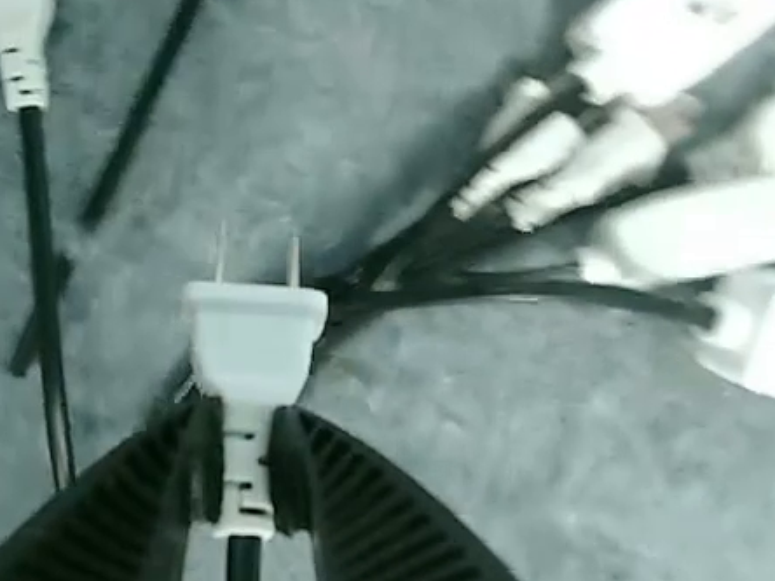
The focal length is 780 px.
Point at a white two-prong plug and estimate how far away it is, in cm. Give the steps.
Pixel: (257, 332)
Edges: (256, 285), (256, 536)
Span in the image = 536 - 285 = 251 px
True span ~ 4.0 cm
Depth = focal length * true span / span in the image = 780 * 4.0 / 251 = 12.4 cm
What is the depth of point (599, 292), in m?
0.177
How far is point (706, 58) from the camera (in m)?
0.196
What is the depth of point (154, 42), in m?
0.206
